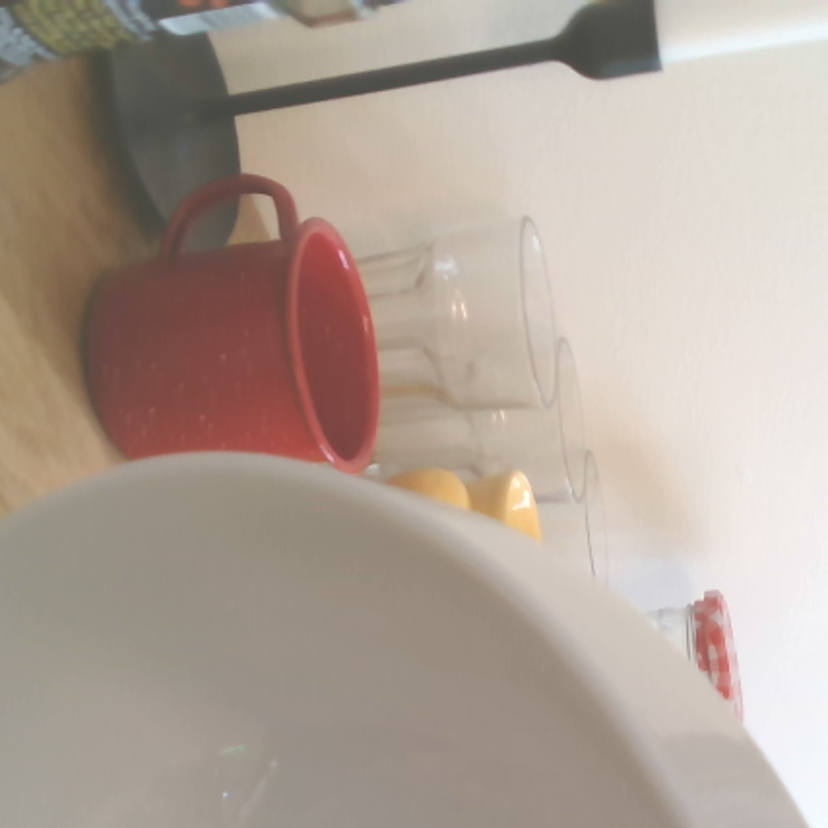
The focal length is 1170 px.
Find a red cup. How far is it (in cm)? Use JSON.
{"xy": [239, 348], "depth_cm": 37.5}
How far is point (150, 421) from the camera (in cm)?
39.1
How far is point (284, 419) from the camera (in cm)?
38.0
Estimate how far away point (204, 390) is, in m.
0.38
